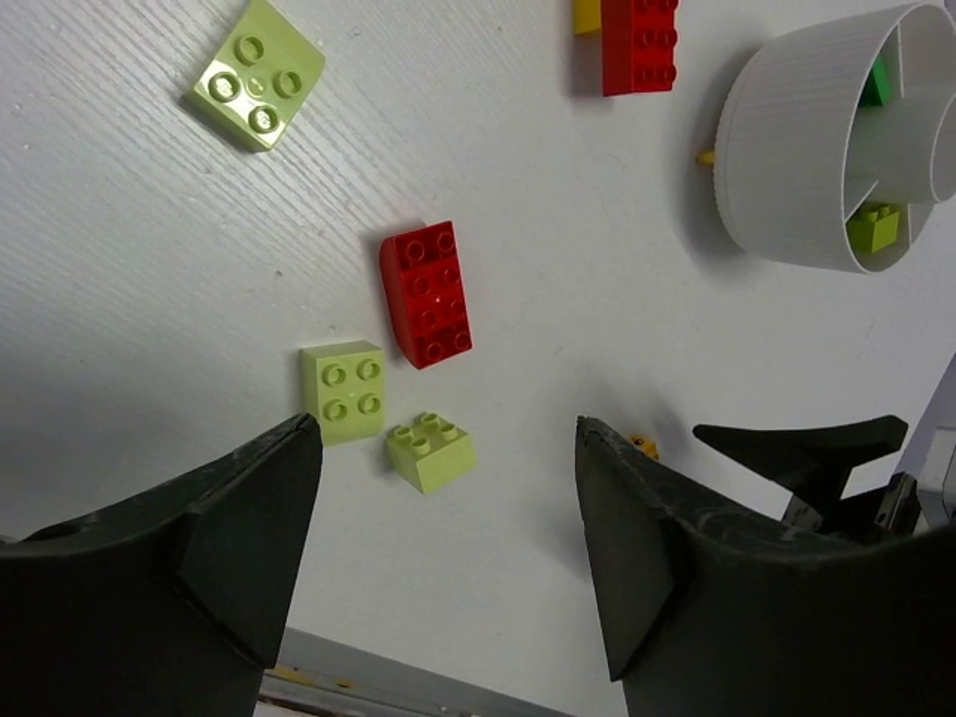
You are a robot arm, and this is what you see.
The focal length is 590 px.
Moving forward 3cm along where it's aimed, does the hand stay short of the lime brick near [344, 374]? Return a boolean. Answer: true
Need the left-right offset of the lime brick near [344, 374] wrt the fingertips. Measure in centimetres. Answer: 4.7cm left
